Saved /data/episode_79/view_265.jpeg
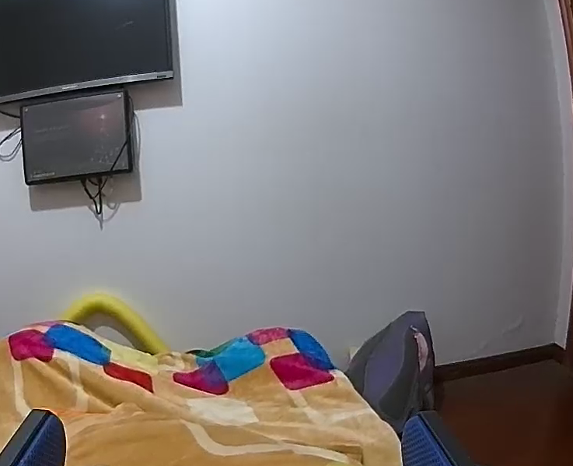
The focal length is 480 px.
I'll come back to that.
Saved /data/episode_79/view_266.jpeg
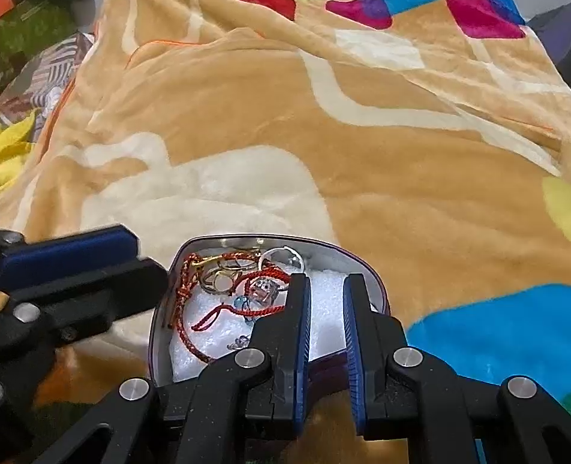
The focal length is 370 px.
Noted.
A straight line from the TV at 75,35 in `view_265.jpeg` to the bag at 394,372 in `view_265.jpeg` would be 159 centimeters long.
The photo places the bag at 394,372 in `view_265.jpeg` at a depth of 157 centimeters.
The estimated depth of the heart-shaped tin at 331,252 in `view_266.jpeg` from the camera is 16 centimeters.
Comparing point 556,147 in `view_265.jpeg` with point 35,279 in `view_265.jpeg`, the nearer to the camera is point 35,279 in `view_265.jpeg`.
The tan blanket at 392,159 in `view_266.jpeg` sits 22 centimeters from the camera.
